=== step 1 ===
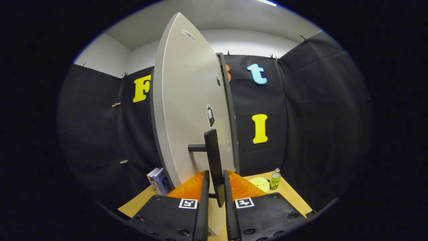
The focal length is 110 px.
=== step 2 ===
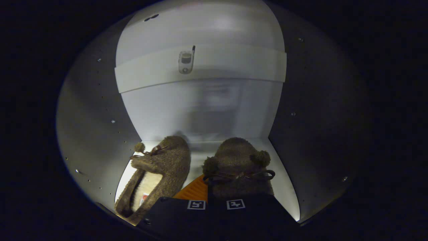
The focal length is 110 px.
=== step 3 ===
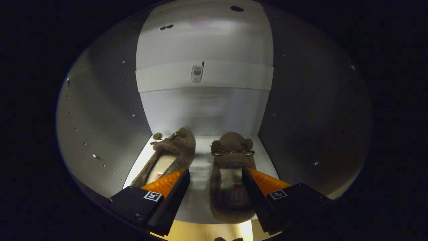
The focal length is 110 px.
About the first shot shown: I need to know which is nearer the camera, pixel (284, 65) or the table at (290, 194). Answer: table at (290, 194)
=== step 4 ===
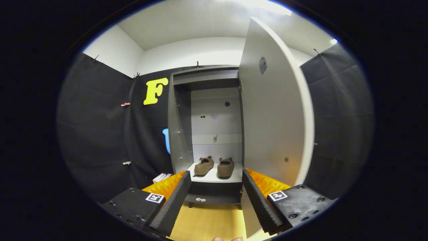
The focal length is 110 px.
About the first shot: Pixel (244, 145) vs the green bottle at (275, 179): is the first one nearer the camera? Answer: no
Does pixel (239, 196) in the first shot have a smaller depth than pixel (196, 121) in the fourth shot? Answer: yes
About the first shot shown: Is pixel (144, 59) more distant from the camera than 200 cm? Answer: no
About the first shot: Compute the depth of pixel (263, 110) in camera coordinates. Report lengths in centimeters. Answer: 92.3
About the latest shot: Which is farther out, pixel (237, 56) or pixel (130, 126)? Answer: pixel (237, 56)
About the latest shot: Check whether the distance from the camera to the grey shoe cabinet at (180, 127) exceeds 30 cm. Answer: yes
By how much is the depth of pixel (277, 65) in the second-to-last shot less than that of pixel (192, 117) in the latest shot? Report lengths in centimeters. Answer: 57.4
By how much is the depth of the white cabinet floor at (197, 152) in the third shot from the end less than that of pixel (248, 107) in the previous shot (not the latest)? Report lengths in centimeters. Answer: 4.9
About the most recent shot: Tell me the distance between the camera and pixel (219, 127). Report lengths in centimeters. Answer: 74.1
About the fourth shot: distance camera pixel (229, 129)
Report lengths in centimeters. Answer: 73.4
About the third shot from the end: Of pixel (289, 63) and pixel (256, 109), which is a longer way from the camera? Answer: pixel (256, 109)
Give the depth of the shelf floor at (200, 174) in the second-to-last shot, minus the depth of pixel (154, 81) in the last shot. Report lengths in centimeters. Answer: -64.7
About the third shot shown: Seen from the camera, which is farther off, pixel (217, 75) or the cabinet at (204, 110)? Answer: cabinet at (204, 110)
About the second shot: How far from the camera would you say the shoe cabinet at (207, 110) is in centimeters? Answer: 20.5
